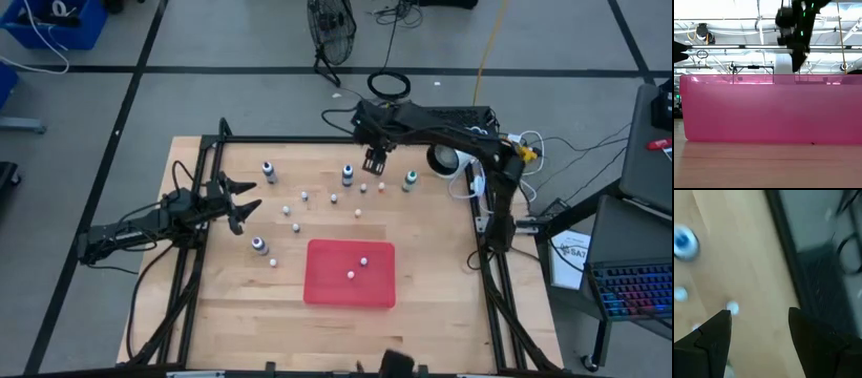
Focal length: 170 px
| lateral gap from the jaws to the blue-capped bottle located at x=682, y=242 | 80 mm left |
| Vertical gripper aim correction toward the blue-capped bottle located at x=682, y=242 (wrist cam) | up |
